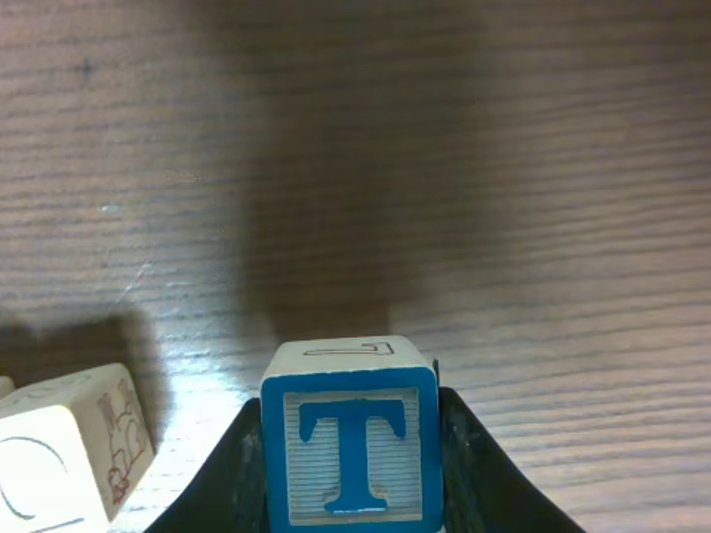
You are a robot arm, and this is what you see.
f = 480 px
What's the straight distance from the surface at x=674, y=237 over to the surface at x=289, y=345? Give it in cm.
roughly 11cm

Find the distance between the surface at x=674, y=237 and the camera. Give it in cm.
I'd estimate 13cm.

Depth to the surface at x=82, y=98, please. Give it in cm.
12cm or so.

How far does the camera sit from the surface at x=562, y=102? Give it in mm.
Looks like 128mm.

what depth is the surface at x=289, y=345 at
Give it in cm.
Approximately 11cm.

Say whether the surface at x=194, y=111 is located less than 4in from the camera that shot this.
no

